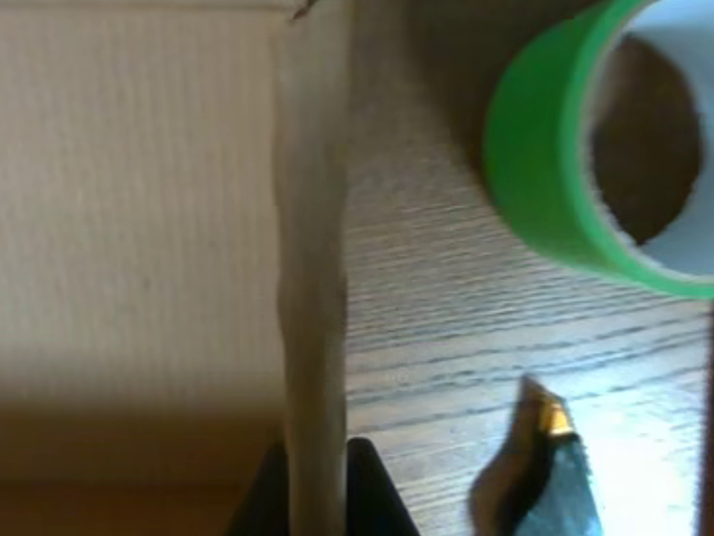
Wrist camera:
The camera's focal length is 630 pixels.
Operator: how far away is the point at (x=20, y=344) from the camera in this shot
(1) 9.4 centimeters
(2) 45.2 centimeters
(3) 26.8 centimeters
(4) 15.9 centimeters
Robot: (4) 15.9 centimeters
Operator: what depth is the point at (x=389, y=72) at
(1) 20.1 centimeters
(2) 10.1 centimeters
Robot: (1) 20.1 centimeters
Operator: Can you tell me whether the point at (x=402, y=344) or the point at (x=519, y=142) is closer to the camera?
(1) the point at (x=402, y=344)
(2) the point at (x=519, y=142)
Robot: (2) the point at (x=519, y=142)
Operator: Depth estimate for the point at (x=59, y=220), please.
(1) 117.9 centimeters
(2) 14.8 centimeters
(3) 59.1 centimeters
(4) 29.6 centimeters
Robot: (2) 14.8 centimeters
